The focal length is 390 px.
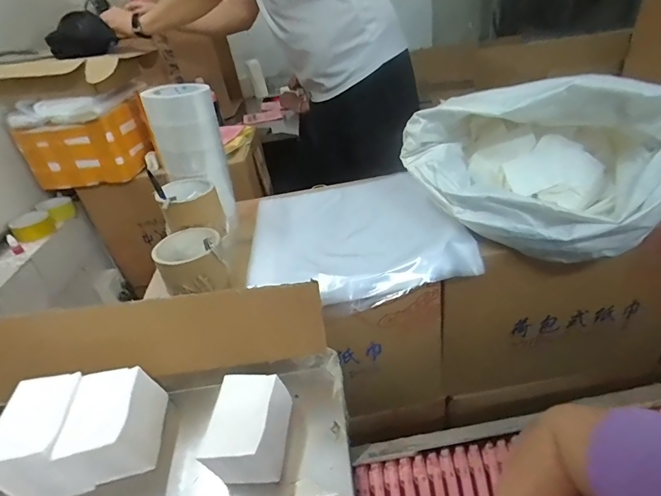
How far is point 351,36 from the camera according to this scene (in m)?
1.16

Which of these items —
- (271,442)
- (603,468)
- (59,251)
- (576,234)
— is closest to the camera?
(603,468)

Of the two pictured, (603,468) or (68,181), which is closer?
(603,468)

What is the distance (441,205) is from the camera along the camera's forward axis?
0.65 meters

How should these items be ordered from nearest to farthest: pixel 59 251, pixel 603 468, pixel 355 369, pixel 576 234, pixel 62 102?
pixel 603 468
pixel 576 234
pixel 355 369
pixel 62 102
pixel 59 251

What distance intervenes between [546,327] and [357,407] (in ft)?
1.31

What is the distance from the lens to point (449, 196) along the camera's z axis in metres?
0.62

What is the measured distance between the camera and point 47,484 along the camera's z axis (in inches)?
17.21

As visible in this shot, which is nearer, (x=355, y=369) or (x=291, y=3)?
(x=355, y=369)

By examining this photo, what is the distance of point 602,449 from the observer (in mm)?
322

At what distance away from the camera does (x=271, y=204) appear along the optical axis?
33.48 inches

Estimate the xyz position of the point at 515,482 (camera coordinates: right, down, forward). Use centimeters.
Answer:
(16.8, 21.2, 34.2)

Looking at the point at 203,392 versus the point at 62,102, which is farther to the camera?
the point at 62,102

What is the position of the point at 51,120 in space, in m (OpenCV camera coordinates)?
(-0.710, -0.325, 1.035)

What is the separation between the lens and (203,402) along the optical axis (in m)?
0.55

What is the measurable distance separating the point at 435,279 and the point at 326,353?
21.2 cm

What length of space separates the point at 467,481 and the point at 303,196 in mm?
617

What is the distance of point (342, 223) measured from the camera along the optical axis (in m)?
0.75

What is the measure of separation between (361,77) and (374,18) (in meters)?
0.17

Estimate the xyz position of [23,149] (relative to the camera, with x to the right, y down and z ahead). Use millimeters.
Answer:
(-807, -260, 1076)

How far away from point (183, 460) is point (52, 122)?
3.161ft

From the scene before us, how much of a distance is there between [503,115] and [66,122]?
1.05 metres

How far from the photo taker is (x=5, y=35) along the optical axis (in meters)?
1.14
